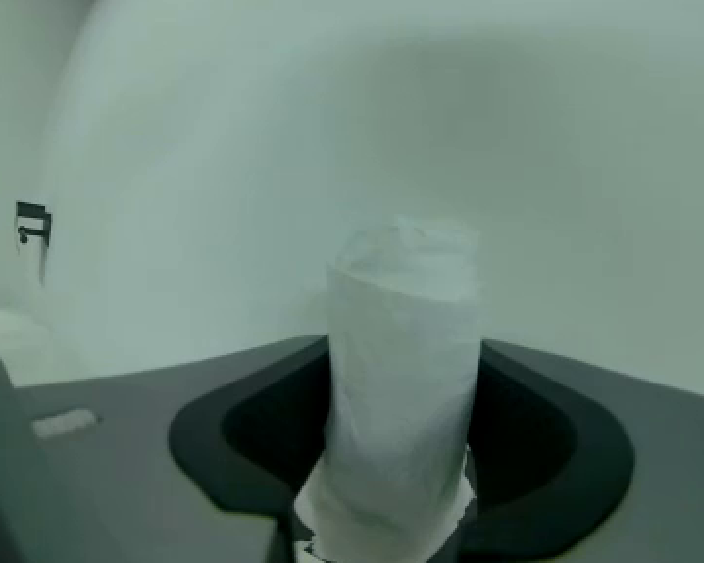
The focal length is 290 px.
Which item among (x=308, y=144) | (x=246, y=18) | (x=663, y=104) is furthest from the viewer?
(x=246, y=18)

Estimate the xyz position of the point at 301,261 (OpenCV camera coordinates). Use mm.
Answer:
(-34, -13, 202)

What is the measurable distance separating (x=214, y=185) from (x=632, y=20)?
33.1cm

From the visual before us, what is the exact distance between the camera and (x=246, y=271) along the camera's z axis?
23.0 centimetres

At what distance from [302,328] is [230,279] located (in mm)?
79

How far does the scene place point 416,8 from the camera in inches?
5.51

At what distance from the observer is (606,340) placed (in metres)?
0.12

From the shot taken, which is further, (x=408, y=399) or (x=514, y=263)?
(x=514, y=263)

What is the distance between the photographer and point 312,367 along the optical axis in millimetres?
90

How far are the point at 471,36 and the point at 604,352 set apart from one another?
0.642ft

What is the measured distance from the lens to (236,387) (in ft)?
0.24

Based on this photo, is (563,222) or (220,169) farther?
(220,169)

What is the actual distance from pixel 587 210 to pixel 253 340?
0.23m

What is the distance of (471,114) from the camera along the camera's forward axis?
0.14 m

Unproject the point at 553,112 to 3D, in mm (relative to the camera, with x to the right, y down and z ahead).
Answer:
(105, -83, 114)

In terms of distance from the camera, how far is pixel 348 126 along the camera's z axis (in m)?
0.17

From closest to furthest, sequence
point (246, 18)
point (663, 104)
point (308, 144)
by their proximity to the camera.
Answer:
point (663, 104) < point (308, 144) < point (246, 18)

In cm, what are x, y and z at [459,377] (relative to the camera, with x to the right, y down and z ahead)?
(3.1, 3.0, 8.6)

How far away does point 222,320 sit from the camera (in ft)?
0.82

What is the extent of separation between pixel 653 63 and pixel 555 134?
7.6cm

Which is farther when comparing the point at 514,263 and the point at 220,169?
the point at 220,169

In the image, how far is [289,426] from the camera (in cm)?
8.4

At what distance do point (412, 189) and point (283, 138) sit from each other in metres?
0.11
